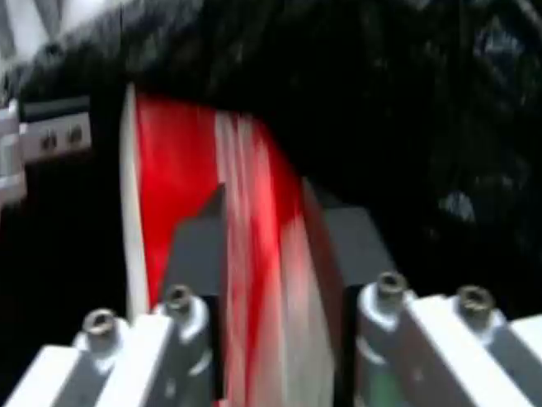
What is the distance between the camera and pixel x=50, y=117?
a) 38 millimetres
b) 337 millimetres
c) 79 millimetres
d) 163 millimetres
d) 163 millimetres
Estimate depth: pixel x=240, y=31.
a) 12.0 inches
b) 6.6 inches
b) 6.6 inches
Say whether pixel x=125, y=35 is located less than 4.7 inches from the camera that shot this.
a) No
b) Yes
a) No
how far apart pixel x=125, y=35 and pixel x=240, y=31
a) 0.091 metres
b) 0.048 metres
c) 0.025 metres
b) 0.048 metres
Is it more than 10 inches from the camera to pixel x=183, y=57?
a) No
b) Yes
a) No
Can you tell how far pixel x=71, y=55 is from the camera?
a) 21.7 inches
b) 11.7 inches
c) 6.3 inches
c) 6.3 inches
